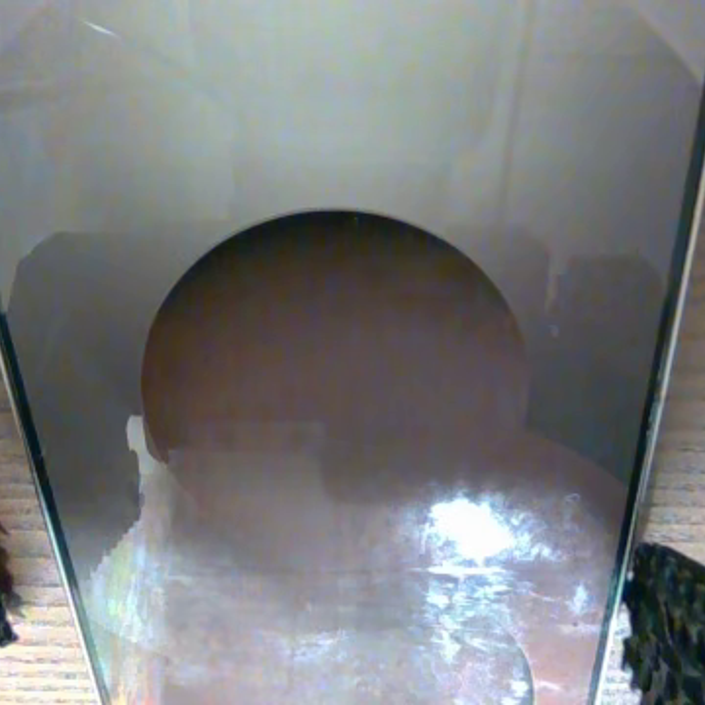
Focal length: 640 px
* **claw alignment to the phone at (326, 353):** 0.1 cm right, 3.9 cm up
